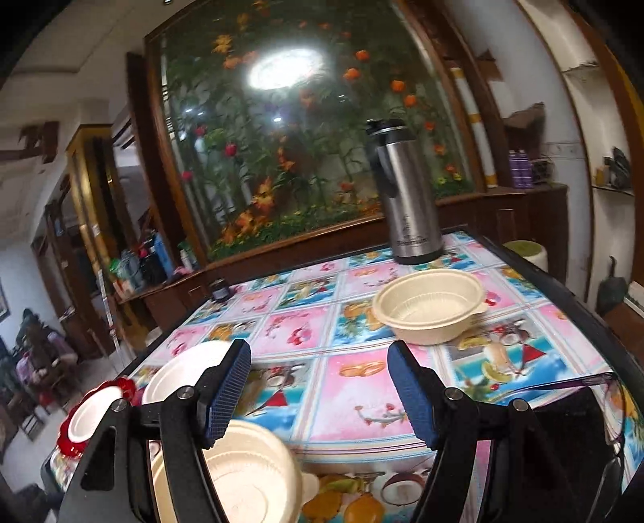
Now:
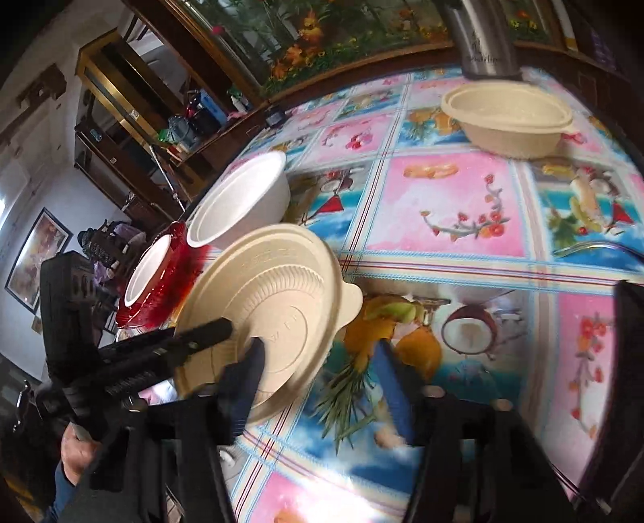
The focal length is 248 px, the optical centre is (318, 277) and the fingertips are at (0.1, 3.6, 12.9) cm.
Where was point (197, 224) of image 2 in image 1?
[150, 394]
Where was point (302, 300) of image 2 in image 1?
[257, 479]
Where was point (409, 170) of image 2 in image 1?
[344, 368]
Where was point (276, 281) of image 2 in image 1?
[229, 463]
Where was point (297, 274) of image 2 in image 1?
[249, 459]
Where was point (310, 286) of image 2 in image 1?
[263, 468]
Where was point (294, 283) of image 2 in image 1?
[247, 465]
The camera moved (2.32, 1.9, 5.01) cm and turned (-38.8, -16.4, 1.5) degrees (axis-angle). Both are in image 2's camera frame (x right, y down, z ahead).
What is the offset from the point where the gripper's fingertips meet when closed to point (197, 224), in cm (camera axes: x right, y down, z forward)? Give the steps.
Match in image 1: (150, 394)
Lens distortion: too large to triangulate
Estimated depth ≈ 28.9 cm
Right of the camera ≈ -15.7 cm
Down from the camera ≈ -7.0 cm
Offset = (right, down, depth) - fingertips = (-15.7, -7.0, 28.9) - (0.1, 3.6, 12.9) = (-15.8, -10.6, 16.0) cm
Between the fingers? no
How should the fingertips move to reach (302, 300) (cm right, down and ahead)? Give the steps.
Match in image 1: (257, 479)
Lens distortion: too large to triangulate
Estimated depth ≈ 18.5 cm
Right of the camera = (x - centre x) · depth / focal length = (302 - 318) · 18.5 / 248 = -1.2 cm
Down from the camera = (y - centre y) · depth / focal length = (300 - 277) · 18.5 / 248 = 1.7 cm
Offset = (right, down, depth) - fingertips = (-1.2, 1.7, 18.5) - (0.1, 3.6, 12.9) = (-1.3, -1.9, 5.6) cm
Between the fingers? no
